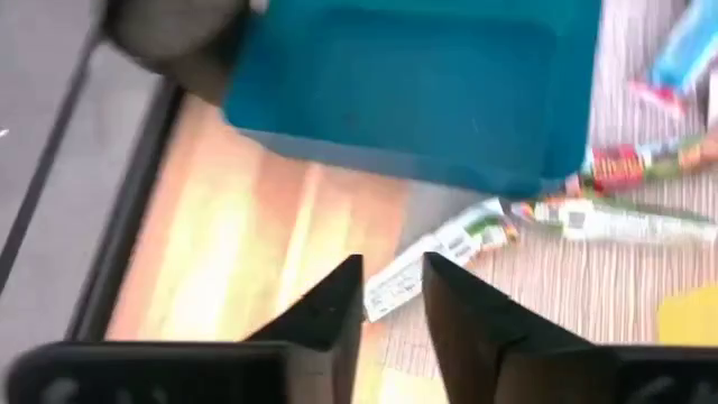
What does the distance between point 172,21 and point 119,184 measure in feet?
0.517

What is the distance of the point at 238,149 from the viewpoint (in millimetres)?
341

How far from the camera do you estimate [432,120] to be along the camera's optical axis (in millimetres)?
313

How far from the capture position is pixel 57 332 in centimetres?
33.0

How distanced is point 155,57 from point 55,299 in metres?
0.253

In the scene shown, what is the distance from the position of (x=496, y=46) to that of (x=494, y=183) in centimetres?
14.3

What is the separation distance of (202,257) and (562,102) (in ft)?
1.071

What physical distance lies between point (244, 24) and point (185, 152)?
13.9cm

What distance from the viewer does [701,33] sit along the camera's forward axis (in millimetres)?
268

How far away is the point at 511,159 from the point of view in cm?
29.1

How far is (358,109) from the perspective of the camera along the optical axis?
0.328 m

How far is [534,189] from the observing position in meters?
0.246

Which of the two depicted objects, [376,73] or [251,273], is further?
[376,73]

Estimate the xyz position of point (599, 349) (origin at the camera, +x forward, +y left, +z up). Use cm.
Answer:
(3.5, -2.3, -1.4)

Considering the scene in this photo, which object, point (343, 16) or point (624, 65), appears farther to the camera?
point (343, 16)

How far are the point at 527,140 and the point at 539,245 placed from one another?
0.085 m

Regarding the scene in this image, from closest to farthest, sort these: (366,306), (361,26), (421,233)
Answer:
(366,306) → (421,233) → (361,26)

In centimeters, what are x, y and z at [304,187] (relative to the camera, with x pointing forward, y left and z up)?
(31.9, 5.0, 1.6)

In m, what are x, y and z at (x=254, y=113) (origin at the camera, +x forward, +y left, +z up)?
(0.298, 0.089, 0.076)

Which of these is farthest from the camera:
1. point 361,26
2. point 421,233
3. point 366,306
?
point 361,26

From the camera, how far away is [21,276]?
353 millimetres

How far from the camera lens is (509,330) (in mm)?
61

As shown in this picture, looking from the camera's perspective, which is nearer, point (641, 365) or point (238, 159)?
point (641, 365)
